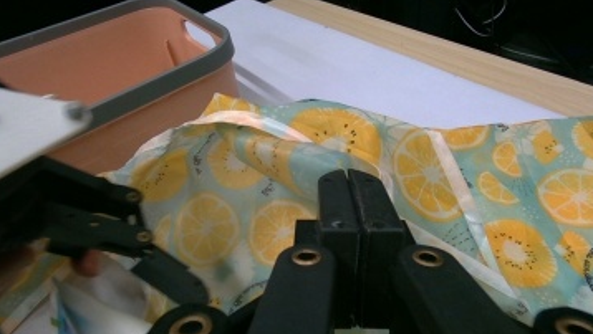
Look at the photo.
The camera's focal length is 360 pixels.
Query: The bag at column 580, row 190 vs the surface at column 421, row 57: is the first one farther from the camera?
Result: no
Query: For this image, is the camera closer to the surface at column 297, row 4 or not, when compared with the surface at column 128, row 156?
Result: no
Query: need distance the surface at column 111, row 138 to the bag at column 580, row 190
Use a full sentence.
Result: The estimated distance from the bag at column 580, row 190 to the surface at column 111, row 138 is 319 millimeters.
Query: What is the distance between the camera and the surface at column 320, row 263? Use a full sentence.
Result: The surface at column 320, row 263 appears at a camera distance of 67 millimeters.
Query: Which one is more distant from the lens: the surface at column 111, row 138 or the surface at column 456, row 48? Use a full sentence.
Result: As for the surface at column 111, row 138 and the surface at column 456, row 48, the farther away is the surface at column 456, row 48.
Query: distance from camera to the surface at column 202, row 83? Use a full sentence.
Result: The photo places the surface at column 202, row 83 at a depth of 287 millimeters.
